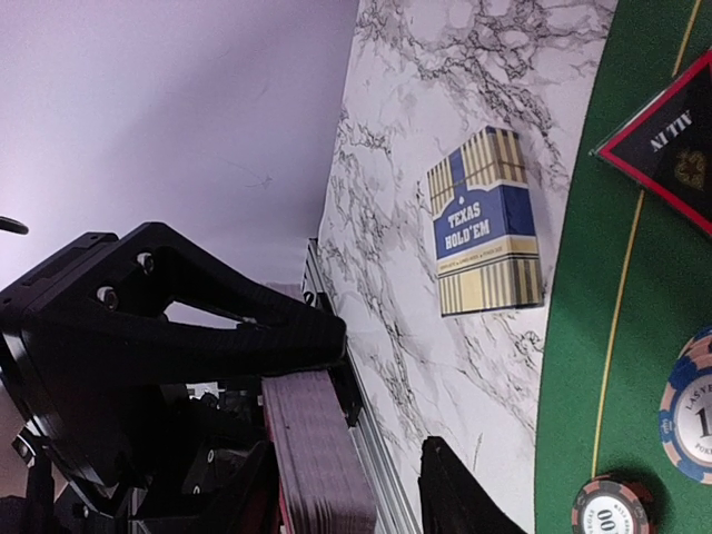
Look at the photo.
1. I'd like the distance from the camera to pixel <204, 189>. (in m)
0.544 m
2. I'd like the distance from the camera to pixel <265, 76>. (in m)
0.465 m
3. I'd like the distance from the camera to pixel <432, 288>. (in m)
0.266 m
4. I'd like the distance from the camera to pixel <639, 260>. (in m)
0.113 m
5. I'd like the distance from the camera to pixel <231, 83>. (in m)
0.460 m
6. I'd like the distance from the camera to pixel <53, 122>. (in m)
0.406 m
